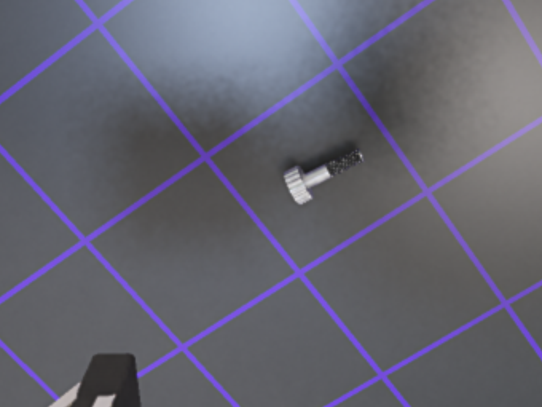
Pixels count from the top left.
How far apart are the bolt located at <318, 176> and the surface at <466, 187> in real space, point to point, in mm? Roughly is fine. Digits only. 42
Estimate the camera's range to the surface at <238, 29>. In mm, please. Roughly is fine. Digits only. 177
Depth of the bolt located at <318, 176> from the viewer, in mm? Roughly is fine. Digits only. 184
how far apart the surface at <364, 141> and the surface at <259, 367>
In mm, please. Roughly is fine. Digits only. 78
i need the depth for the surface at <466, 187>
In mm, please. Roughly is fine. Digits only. 190
